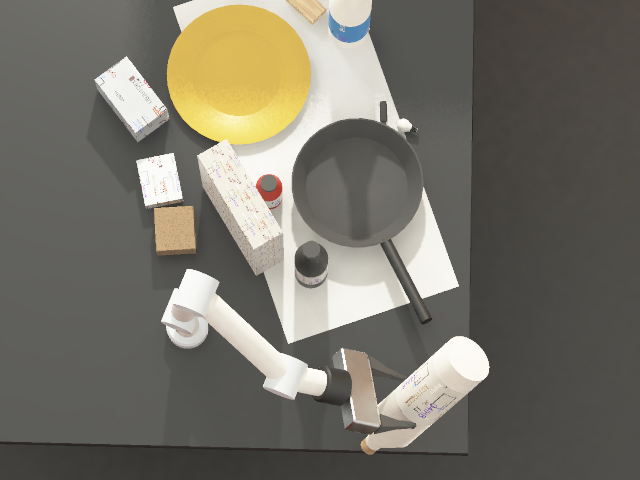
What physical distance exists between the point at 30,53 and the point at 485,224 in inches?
46.56

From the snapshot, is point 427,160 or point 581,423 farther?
point 581,423

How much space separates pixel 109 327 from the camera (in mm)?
4661

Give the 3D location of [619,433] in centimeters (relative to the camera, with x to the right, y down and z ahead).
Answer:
(62.7, 40.5, 539.3)

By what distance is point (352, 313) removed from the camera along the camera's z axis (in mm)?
4669

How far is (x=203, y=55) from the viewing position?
187.05 inches

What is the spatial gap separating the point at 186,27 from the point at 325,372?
77.1cm

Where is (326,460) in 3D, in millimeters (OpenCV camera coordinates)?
(14, 460, 5378)

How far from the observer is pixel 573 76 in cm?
553.4

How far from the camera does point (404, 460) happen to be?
5379 millimetres

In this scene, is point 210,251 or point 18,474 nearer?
point 210,251

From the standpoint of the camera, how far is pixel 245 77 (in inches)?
186.77

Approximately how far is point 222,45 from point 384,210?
43.0 cm

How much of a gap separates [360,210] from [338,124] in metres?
0.162

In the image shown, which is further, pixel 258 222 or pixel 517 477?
pixel 517 477

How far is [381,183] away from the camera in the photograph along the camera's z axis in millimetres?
4709

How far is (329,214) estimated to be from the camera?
4698 millimetres
